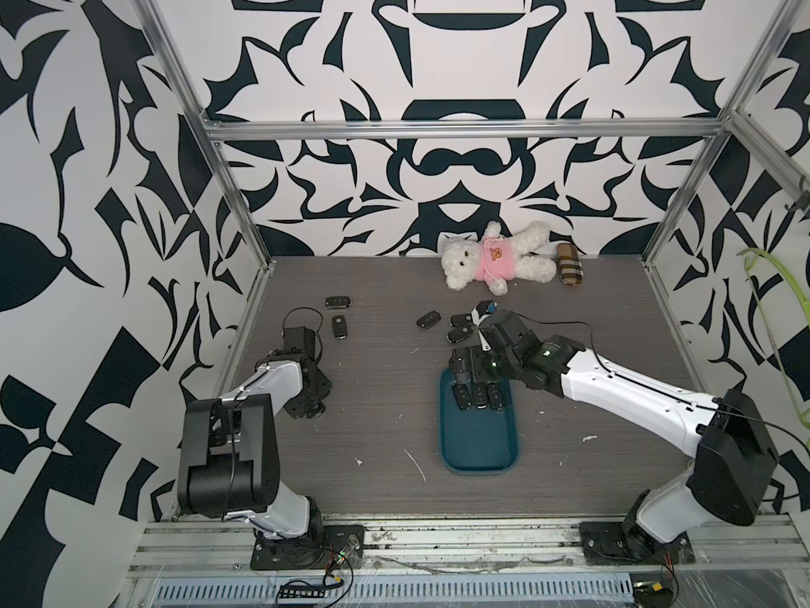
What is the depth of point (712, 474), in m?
0.466
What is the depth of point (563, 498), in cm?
81.3
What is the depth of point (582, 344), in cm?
59.2
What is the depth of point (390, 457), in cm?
86.5
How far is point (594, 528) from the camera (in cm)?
77.0
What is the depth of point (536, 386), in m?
0.599
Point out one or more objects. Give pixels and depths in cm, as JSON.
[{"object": "teal plastic storage tray", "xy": [484, 442], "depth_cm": 87.5}, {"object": "white teddy bear pink shirt", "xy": [495, 259], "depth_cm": 111.7}, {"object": "brown plaid cylinder toy", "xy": [571, 268], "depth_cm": 115.6}, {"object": "black key fob tilted", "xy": [427, 320], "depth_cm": 106.3}]
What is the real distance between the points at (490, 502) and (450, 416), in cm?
19.2
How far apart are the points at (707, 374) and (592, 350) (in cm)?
65.4
